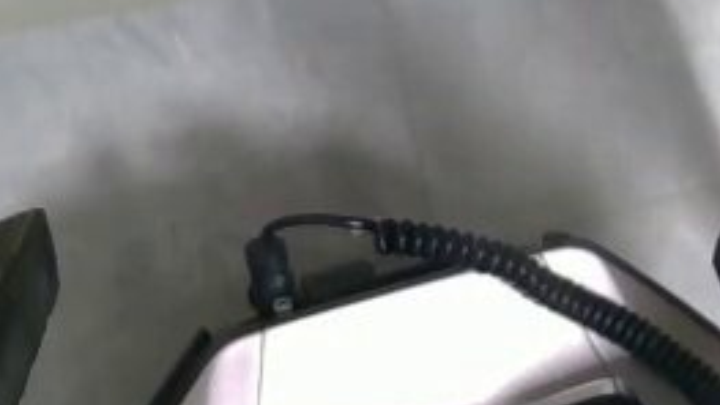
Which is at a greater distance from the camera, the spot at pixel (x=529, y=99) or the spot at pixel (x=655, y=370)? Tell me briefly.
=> The spot at pixel (x=529, y=99), I'd say.
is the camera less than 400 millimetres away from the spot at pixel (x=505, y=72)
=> no
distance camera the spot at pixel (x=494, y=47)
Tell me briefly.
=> Looks like 774 millimetres.
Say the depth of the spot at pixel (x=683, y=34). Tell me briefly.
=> About 822 millimetres.
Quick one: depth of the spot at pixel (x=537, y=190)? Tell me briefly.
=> About 784 millimetres from the camera.
